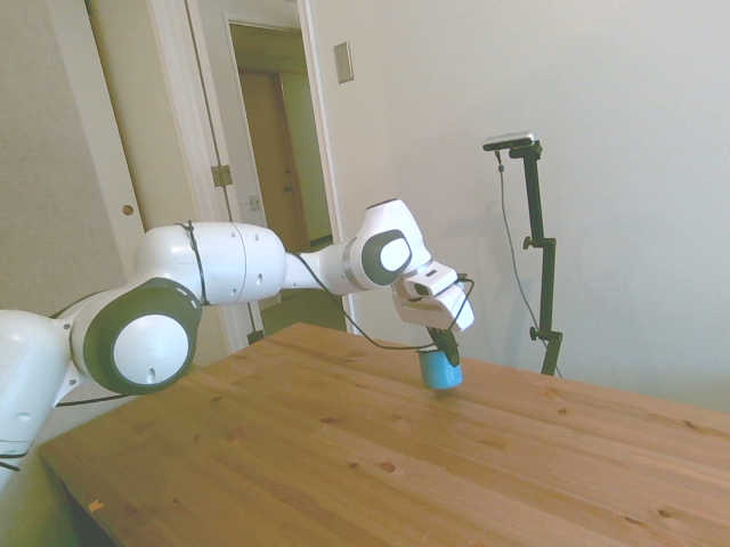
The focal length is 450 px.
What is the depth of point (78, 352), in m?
0.443
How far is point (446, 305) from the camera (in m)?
0.759
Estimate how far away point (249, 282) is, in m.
0.558
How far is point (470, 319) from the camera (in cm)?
77.1
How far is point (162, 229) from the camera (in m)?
0.518
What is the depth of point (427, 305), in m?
0.830
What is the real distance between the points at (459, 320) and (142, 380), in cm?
49.8
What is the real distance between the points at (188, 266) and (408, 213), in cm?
40.1
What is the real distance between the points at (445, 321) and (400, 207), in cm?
21.5
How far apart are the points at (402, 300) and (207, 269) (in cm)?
46.1
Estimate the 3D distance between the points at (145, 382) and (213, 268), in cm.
14.9
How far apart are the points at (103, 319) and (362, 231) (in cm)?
42.6
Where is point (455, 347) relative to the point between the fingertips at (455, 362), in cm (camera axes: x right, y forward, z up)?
-0.4, -1.8, 3.4
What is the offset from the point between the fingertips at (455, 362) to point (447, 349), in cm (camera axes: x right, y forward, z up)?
-2.0, -2.6, 3.1
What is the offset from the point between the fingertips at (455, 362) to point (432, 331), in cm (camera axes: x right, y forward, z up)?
-4.7, -1.4, 6.4
